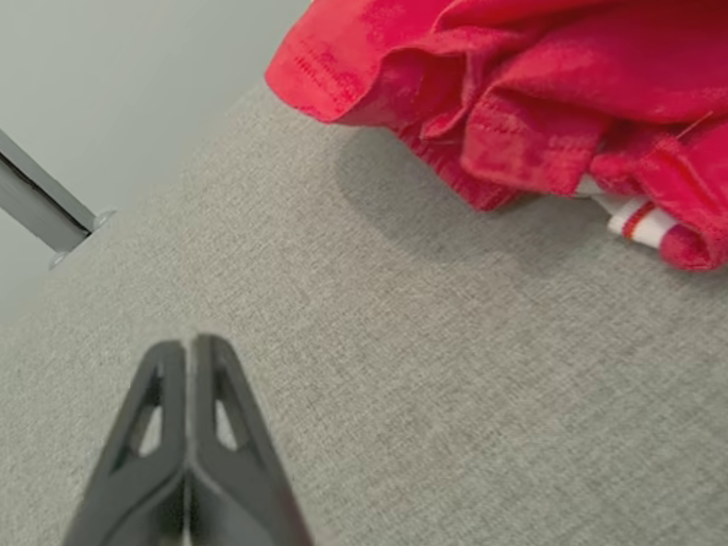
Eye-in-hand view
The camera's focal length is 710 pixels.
[request] whether the spot at pixel (x=685, y=262) is farther from the viewer than the spot at pixel (x=319, y=391)
(Y/N)
[reply] N
[request] Camera distance of the spot at pixel (x=390, y=348)? I need it in meters. Digits only.
[reply] 0.240
[request] whats closer to the camera the spot at pixel (x=298, y=378) or the spot at pixel (x=615, y=165)
[reply] spot at pixel (x=615, y=165)
[request] Tell me the distance from the viewpoint to the spot at pixel (x=364, y=513). I need it in meters. Digits only.
[reply] 0.204
[request] What's the depth to the spot at pixel (x=633, y=164)? I need it in meters. Digits only.
[reply] 0.201
[request] Work out how far the spot at pixel (x=319, y=391) is from the spot at pixel (x=364, y=513). I need it in meters. Digits only.
[reply] 0.050
